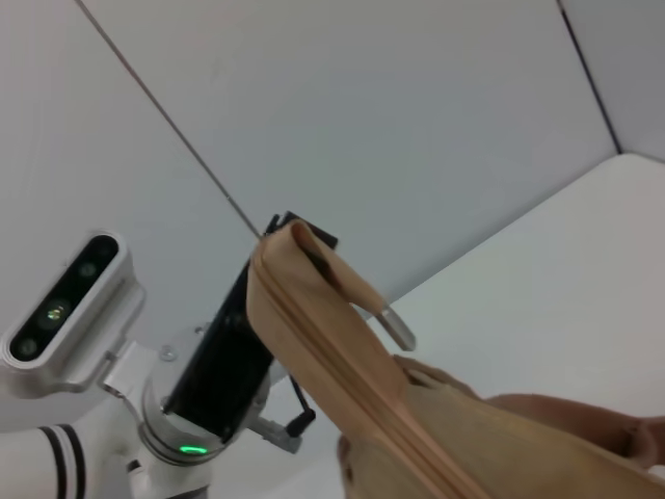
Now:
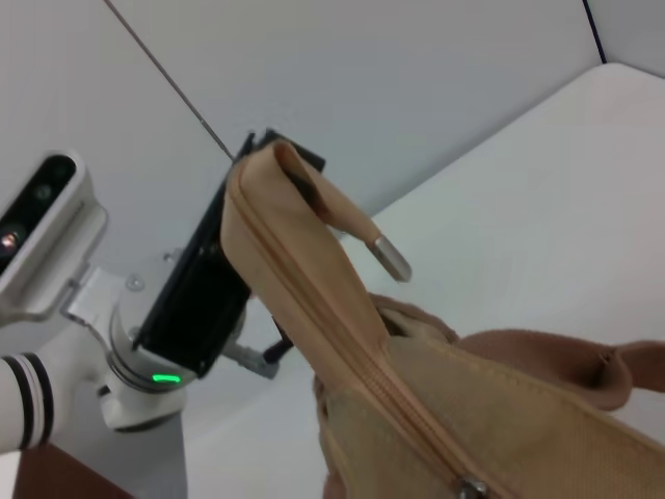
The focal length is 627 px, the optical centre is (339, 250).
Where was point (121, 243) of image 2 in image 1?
[154, 322]
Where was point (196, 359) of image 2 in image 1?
[221, 424]
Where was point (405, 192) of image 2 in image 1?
[429, 273]
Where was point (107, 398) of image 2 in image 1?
[137, 473]
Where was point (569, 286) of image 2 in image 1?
[592, 365]
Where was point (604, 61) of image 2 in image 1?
[619, 152]
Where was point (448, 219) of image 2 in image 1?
[471, 299]
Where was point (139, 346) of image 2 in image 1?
[169, 413]
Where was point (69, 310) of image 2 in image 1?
[105, 381]
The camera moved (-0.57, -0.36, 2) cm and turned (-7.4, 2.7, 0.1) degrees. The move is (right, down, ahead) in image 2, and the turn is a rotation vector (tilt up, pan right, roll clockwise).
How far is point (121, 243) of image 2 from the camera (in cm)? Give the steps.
Same point in image 1: (154, 322)
Lens distortion: small
Without the rotation = (154, 322) rotated by (7.4, -2.7, -0.1) degrees = (123, 242)
Disparity in x = 123 − 121 = 2 px, too small to triangulate
Depth ≈ 67.5 cm
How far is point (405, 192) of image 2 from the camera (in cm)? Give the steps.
Same point in image 1: (429, 273)
Lens distortion: small
Without the rotation = (429, 273) rotated by (7.4, -2.7, -0.1) degrees = (399, 192)
Disparity in x = 399 − 405 = -6 px, too small to triangulate
Depth ≈ 72.8 cm
